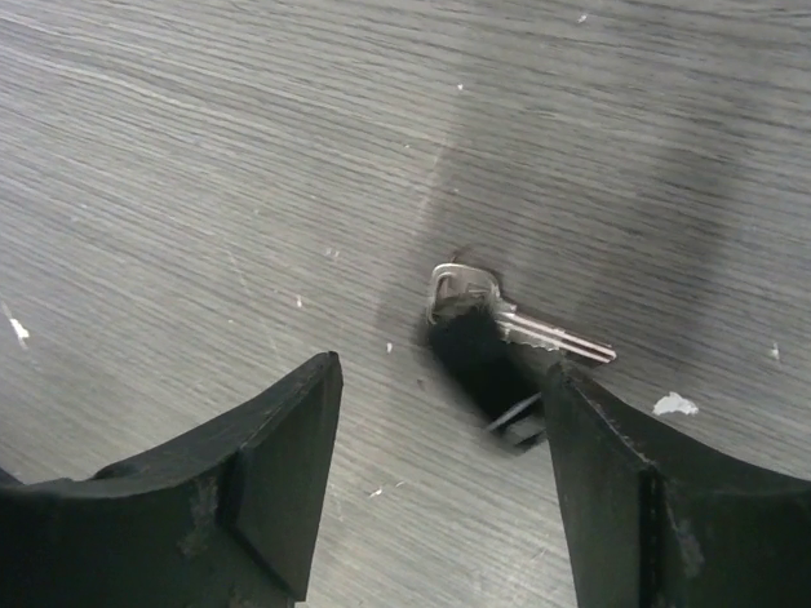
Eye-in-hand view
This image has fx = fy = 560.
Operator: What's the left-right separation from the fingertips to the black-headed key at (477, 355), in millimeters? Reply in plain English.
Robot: 10 mm right.
